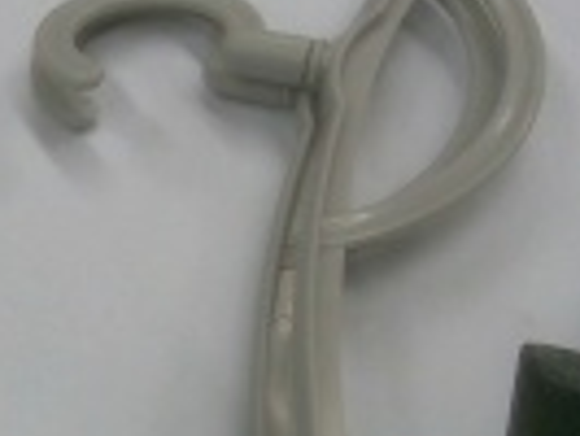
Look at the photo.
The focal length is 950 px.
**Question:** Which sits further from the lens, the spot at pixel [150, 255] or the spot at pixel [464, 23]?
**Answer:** The farther one is the spot at pixel [464, 23].

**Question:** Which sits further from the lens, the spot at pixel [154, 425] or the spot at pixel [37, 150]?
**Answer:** The farther one is the spot at pixel [37, 150].

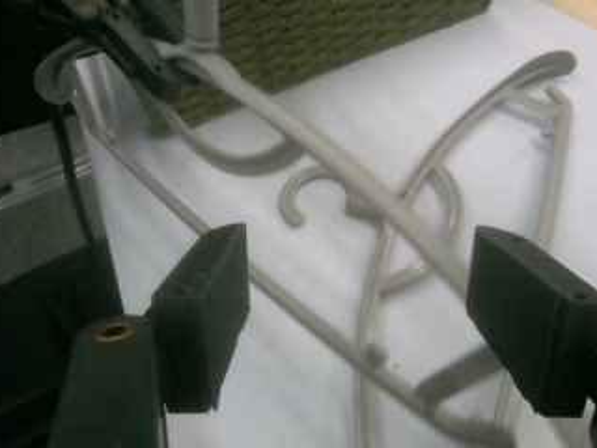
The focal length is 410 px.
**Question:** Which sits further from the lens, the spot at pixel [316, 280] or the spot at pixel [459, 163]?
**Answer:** The farther one is the spot at pixel [459, 163].

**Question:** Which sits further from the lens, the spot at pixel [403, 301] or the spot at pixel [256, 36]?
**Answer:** The farther one is the spot at pixel [256, 36].

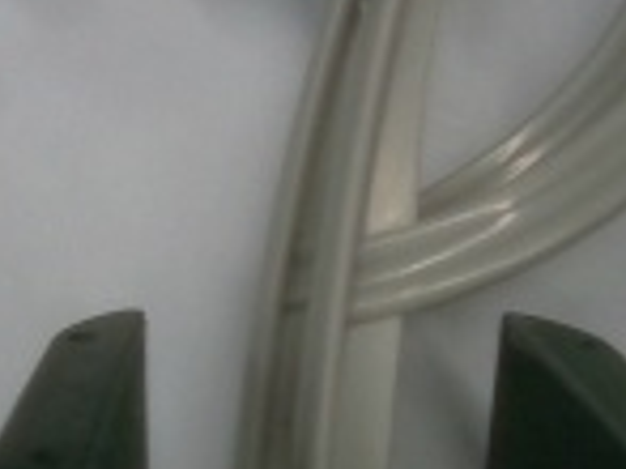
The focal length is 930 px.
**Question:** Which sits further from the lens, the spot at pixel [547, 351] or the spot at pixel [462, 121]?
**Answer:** The farther one is the spot at pixel [462, 121].

